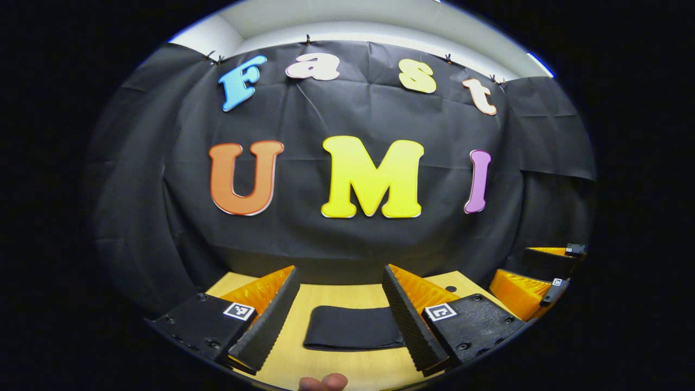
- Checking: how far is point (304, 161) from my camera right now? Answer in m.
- Estimated at 0.524 metres.
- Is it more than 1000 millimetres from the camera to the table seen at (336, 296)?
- No
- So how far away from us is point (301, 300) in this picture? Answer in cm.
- 50.9 centimetres or so.
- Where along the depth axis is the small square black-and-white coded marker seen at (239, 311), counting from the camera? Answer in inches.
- It's about 2.0 inches away.
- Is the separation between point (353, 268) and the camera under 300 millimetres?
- No
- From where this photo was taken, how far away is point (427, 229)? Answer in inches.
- Estimated at 22.7 inches.
